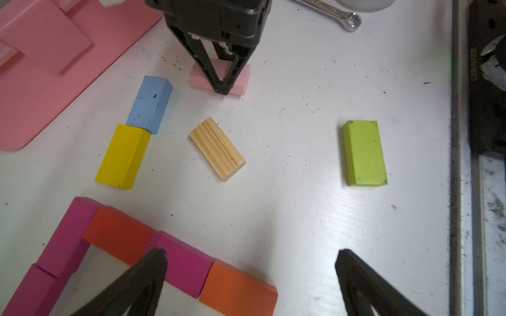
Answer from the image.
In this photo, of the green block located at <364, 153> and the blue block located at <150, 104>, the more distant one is the blue block.
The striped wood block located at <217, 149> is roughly 2.9 centimeters across.
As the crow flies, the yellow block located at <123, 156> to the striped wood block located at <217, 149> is 9.6 centimeters.
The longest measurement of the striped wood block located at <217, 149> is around 6.1 centimeters.
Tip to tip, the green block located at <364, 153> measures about 6.0 centimeters.
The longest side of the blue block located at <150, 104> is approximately 5.9 centimeters.
